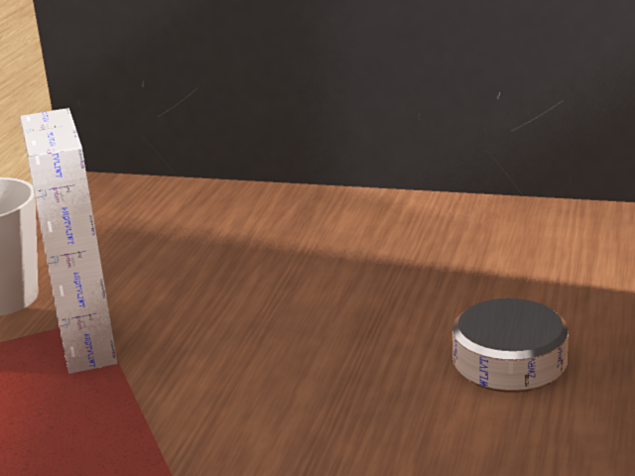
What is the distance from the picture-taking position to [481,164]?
1.15m

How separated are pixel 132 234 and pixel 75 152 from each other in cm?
30.1

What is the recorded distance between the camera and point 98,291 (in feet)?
2.92

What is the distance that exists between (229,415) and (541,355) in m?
0.23

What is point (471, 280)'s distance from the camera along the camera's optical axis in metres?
1.01

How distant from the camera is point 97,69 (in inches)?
48.18

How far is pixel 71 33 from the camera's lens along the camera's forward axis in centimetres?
121.3

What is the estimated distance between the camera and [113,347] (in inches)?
36.01

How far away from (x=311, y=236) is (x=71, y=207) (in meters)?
0.30

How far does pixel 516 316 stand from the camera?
2.905 feet

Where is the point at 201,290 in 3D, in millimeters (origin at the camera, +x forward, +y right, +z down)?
(1027, -101, 45)

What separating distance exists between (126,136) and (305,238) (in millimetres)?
264

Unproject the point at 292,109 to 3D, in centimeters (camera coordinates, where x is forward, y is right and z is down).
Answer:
(118.3, -2.5, -12.9)

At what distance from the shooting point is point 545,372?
85.2 cm

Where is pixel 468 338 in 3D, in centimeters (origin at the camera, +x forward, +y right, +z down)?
(86.2, 11.1, 7.4)

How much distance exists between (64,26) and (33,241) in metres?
0.30

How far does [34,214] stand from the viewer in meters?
1.00
